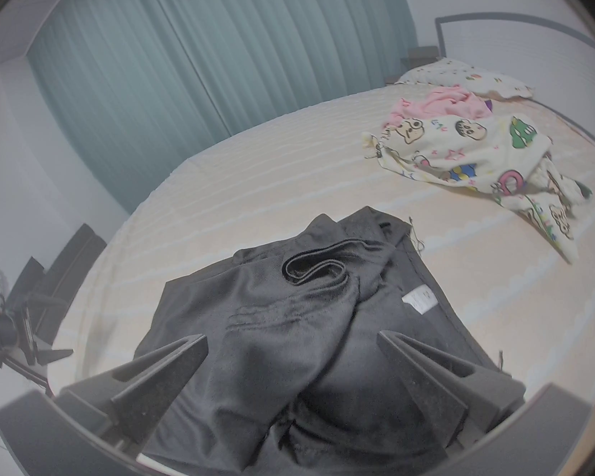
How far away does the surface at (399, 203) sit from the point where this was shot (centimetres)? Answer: Approximately 22.2 centimetres
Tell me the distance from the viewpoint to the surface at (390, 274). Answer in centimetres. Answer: Approximately 15.1 centimetres
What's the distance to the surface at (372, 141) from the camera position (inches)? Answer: Approximately 11.5 inches
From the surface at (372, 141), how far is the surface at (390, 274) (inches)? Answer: Approximately 9.8 inches
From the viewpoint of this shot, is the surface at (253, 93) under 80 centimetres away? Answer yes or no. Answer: No
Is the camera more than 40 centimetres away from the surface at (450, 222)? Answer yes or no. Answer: No
